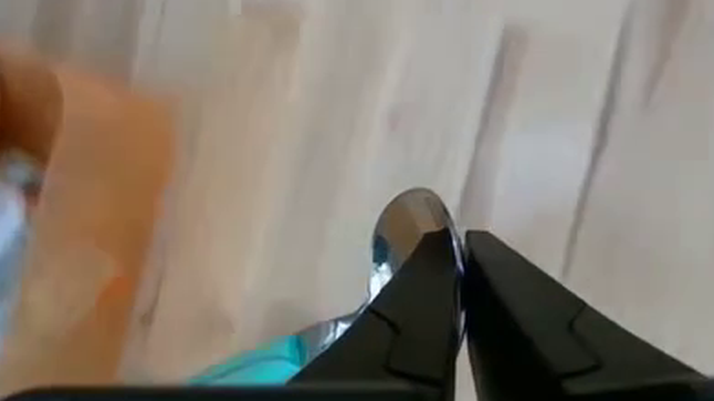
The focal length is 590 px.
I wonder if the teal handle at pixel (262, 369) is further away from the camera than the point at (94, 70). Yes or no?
no
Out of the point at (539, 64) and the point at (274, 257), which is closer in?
the point at (539, 64)
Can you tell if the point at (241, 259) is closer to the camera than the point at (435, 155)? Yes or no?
no
